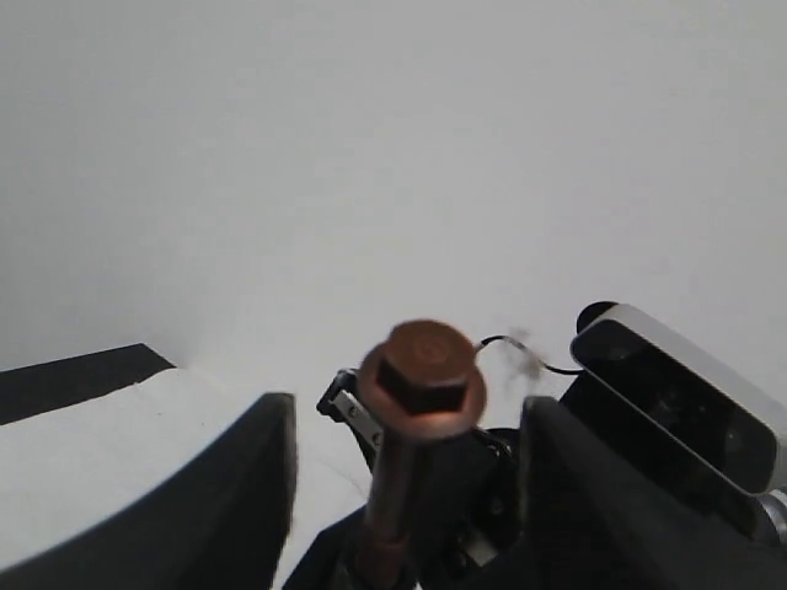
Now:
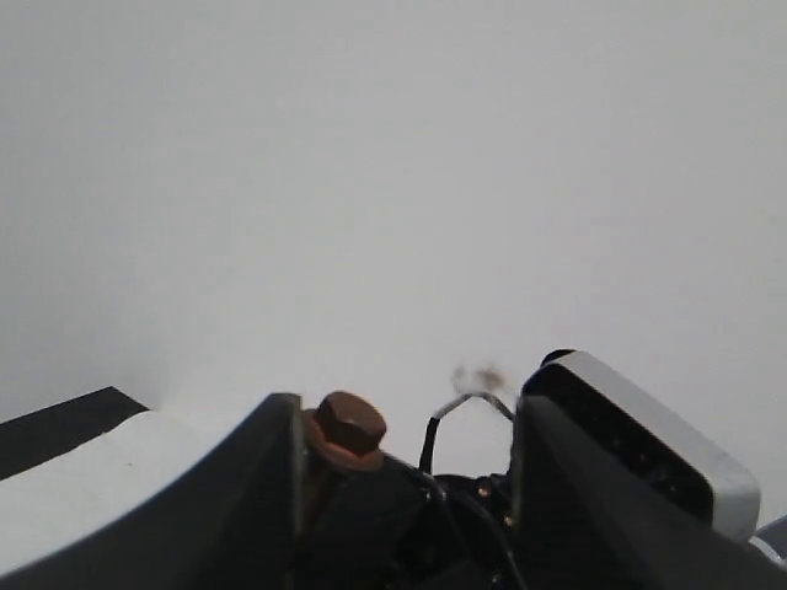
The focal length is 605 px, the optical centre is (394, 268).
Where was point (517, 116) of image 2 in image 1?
[553, 98]
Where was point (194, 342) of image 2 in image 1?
[223, 305]
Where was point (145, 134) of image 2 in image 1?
[189, 101]
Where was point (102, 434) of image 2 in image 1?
[131, 385]
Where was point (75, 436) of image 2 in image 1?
[106, 384]
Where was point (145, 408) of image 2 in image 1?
[172, 365]
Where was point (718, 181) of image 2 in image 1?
[748, 171]
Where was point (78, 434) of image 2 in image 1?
[108, 382]
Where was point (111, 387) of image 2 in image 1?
[141, 344]
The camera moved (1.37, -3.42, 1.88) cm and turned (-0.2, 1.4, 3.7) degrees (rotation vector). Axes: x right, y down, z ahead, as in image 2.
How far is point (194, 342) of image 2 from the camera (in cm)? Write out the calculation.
Same point in image 1: (223, 305)
Lens distortion: small
With the camera's turn undone = (223, 305) rotated by (0.2, -1.4, -3.7) degrees = (210, 315)
Disparity in y = 315 − 342 = -27 px
Pixels from centre = 315 − 268 = 47 px
Depth = (focal length × move down − pixels from centre × move ahead) ÷ disparity = (605 × (-3.42) − 47 × 1.88) ÷ (-27) = (-2069.1 − 88.36) ÷ (-27) = -2157.46 ÷ (-27) = 79.9 cm
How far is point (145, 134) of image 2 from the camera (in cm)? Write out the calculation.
Same point in image 1: (189, 101)
Lens distortion: small
With the camera's turn undone = (189, 101) rotated by (0.2, -1.4, -3.7) degrees = (162, 111)
Disparity in y = 111 − 134 = -23 px
Pixels from centre = 111 − 268 = -157 px
Depth = (focal length × move down − pixels from centre × move ahead) ÷ disparity = (605 × (-3.42) − (-157) × 1.88) ÷ (-23) = (-2069.1 − (-295.16)) ÷ (-23) = -1773.94 ÷ (-23) = 77.1 cm
